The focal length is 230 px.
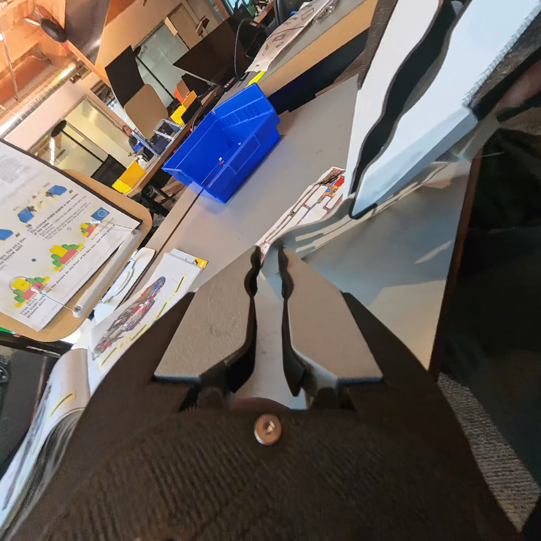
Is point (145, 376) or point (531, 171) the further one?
point (531, 171)

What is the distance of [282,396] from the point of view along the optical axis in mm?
175

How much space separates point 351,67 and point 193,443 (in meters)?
0.631

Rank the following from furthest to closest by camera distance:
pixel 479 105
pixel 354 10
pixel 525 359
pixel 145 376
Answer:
pixel 354 10 → pixel 525 359 → pixel 479 105 → pixel 145 376

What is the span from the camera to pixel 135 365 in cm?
6.7

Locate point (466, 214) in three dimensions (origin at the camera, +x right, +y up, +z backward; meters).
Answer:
(0.148, 0.042, -0.171)

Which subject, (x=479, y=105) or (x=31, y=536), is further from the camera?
(x=479, y=105)

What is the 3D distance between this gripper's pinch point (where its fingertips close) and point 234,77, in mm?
863

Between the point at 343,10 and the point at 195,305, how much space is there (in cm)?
54.9

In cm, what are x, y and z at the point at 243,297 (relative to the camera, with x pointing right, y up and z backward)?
(-1.1, -1.1, -9.3)

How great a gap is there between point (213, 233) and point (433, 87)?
0.379m

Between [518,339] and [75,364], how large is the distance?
1.934ft

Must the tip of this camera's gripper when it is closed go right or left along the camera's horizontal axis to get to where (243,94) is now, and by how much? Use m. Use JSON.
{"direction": "left", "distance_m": 0.055}

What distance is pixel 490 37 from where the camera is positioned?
8.0 cm

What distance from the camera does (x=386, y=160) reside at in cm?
11.2

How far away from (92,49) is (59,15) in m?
0.596

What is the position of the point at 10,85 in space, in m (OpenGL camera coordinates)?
(-5.383, 3.841, -4.706)

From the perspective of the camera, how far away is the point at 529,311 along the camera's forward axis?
0.614ft

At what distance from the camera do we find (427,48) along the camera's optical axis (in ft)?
0.337

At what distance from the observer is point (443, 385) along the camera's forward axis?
63.7 cm

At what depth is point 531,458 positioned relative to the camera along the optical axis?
17.4 centimetres

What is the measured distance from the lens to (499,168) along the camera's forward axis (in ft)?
1.599

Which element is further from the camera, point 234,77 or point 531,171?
point 234,77

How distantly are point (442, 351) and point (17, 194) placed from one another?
29.58 inches

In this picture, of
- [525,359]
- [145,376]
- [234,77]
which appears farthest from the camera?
[234,77]

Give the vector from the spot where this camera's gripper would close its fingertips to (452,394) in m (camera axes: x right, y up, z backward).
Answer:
(0.494, -0.353, -0.465)

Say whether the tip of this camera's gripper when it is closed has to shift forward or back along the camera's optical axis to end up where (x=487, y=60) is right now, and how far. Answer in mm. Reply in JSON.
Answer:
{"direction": "back", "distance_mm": 71}
